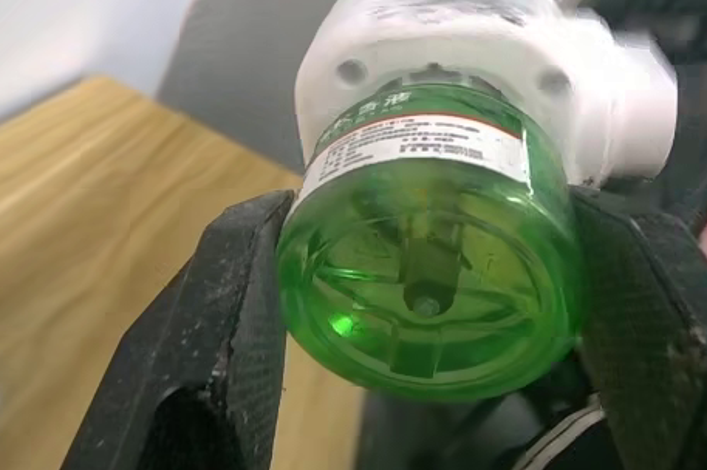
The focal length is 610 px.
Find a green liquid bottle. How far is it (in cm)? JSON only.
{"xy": [430, 272], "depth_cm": 8.6}
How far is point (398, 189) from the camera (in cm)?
8.1
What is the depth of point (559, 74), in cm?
11.2
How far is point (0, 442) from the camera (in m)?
0.252
